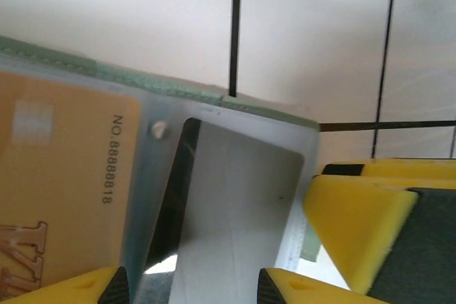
Question: In which direction, rightward or leftward from the camera, would a sideways sweep of the pale grey credit card @ (231, 211) bring it into contact with the orange-yellow credit card @ (23, 195)?
Answer: leftward

Question: Sweeping right in the camera image, does the gripper travel toward or away from the orange-yellow credit card @ (23, 195)?
Answer: away from

